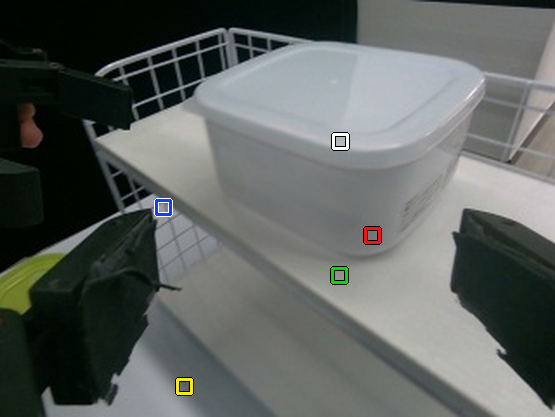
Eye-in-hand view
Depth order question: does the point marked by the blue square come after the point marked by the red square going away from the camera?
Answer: yes
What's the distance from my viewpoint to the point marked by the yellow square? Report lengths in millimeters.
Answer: approximately 347mm
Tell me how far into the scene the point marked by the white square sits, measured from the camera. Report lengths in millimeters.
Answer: approximately 142mm
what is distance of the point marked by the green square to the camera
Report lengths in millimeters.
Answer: approximately 174mm
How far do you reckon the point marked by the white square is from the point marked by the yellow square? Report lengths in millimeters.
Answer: approximately 300mm
